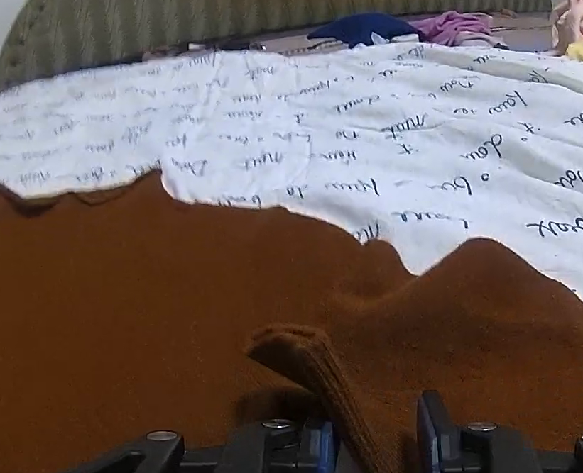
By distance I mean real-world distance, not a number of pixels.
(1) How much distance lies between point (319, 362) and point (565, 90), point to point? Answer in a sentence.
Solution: Point (565, 90) lies at a distance from point (319, 362) of about 0.461 meters.
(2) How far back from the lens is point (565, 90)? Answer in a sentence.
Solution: Point (565, 90) lies at roughly 0.473 meters from the camera.
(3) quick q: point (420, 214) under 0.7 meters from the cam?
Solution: yes
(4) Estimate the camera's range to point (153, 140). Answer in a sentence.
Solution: The scene depth at point (153, 140) is 0.495 meters.
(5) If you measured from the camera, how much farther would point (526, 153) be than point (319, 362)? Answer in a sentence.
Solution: In this image, point (526, 153) is behind point (319, 362) by roughly 0.198 meters.
